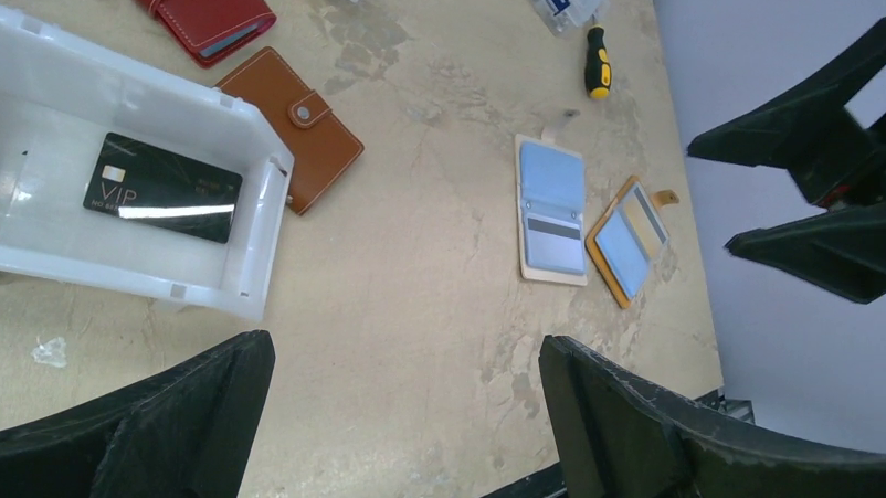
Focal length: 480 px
[request] How far away along the pointing direction is the brown leather card holder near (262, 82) from the gripper fingertips? Roughly is fine.
[reply] roughly 10in
[request] Should the TCP slide left or right to align with the white bin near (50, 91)?
[reply] left
[request] By how much, and which way, is the brown leather card holder off to the side of the gripper? Roughly is fine.
[reply] left by 4in
